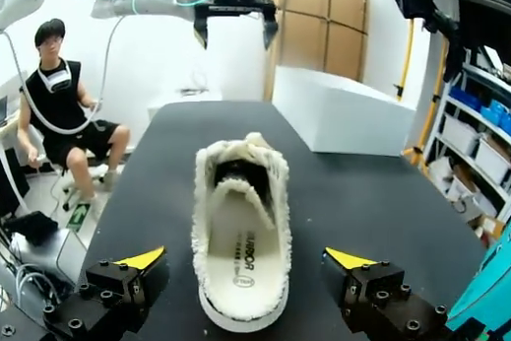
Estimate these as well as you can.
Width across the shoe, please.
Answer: around 81 mm
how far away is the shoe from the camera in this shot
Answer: around 205 mm
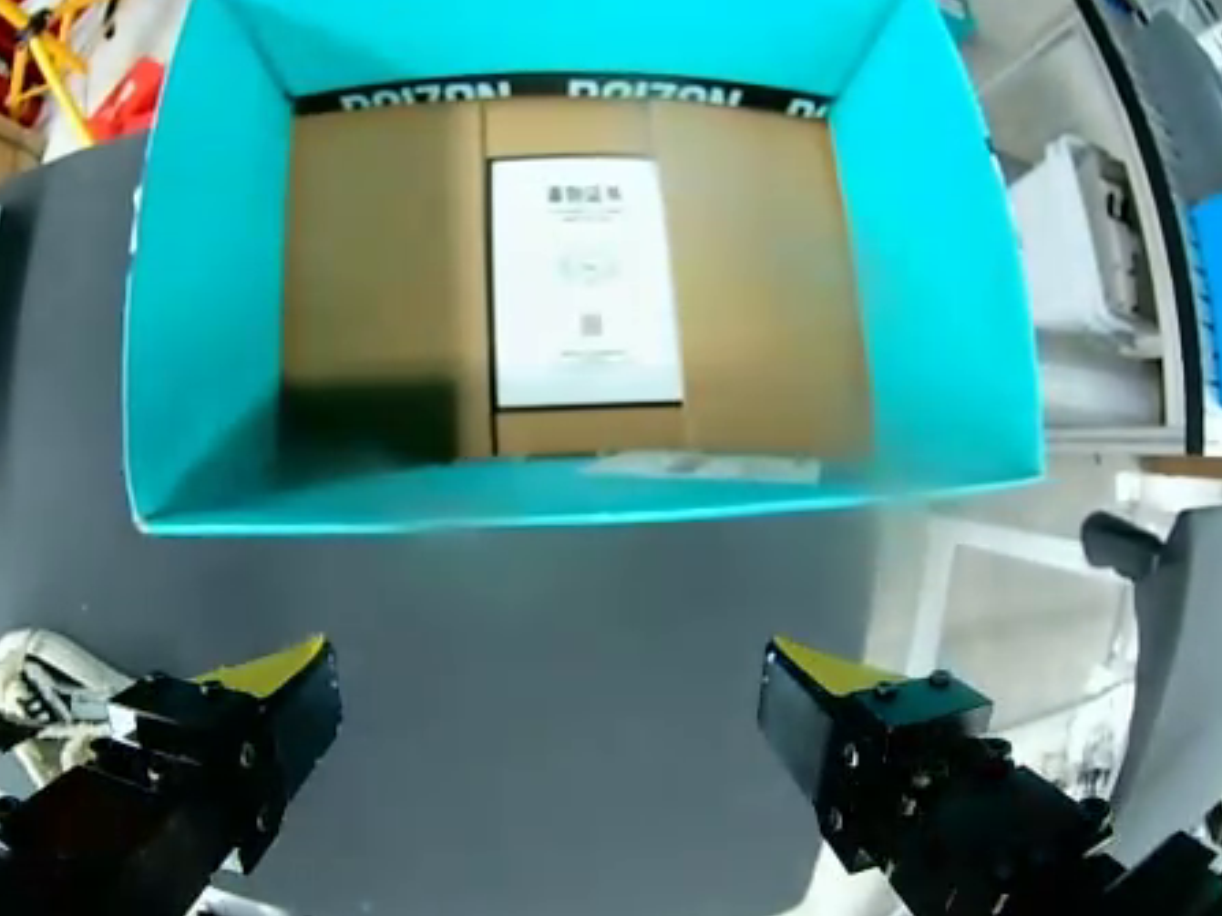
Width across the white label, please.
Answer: around 110 mm
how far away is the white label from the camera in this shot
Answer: around 347 mm
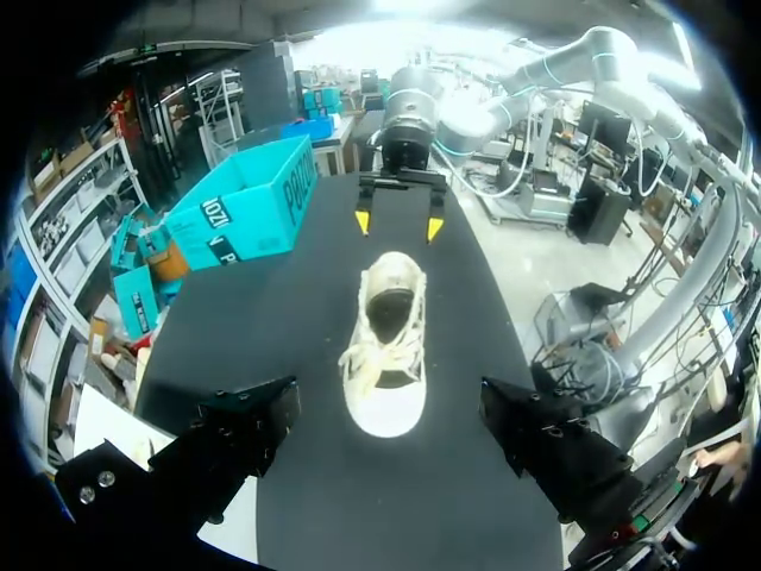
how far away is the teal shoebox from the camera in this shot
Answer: around 390 mm
